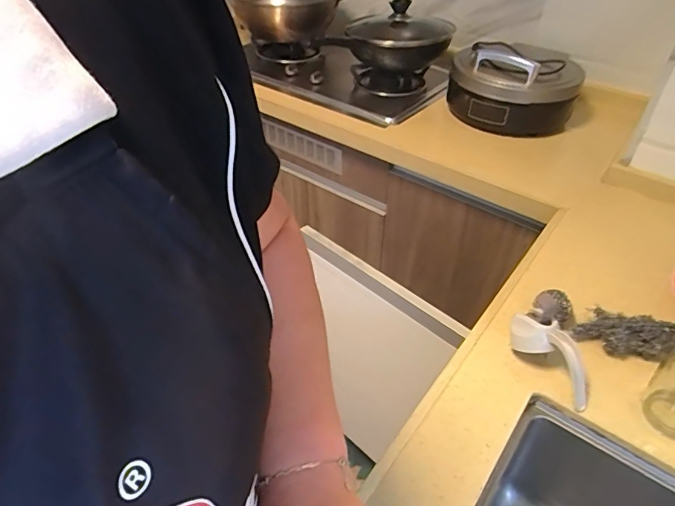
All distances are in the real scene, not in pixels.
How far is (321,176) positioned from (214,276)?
116.4 cm

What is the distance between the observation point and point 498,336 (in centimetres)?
66.3

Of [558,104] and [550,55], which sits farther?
[550,55]

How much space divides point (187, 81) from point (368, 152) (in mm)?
987

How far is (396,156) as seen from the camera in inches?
42.57

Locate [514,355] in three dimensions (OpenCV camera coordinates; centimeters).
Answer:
(24.5, 14.2, 63.0)

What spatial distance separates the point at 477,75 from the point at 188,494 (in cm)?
112.9

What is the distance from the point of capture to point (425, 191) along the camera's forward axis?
1122 mm

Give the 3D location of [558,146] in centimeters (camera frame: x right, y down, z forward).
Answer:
(54.8, -26.5, 112.8)

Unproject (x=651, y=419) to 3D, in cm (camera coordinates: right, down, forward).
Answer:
(38.9, 20.7, 56.2)

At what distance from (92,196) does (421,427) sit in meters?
0.50

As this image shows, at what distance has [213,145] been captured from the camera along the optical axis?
20.6 cm

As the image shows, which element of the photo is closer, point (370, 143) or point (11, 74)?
point (11, 74)

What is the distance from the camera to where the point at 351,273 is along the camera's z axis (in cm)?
85.8

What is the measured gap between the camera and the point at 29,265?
130 millimetres

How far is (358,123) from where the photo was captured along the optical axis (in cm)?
118.1

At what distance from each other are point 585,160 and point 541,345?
0.66 m

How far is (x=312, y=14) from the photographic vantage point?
1389 millimetres

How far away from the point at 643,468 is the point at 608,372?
0.425 feet

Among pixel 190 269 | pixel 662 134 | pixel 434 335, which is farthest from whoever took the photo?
pixel 662 134

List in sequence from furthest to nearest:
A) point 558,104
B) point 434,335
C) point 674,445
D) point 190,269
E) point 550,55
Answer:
point 550,55
point 558,104
point 434,335
point 674,445
point 190,269

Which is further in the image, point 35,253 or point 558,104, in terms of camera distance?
point 558,104

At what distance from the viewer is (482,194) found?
98.7 centimetres
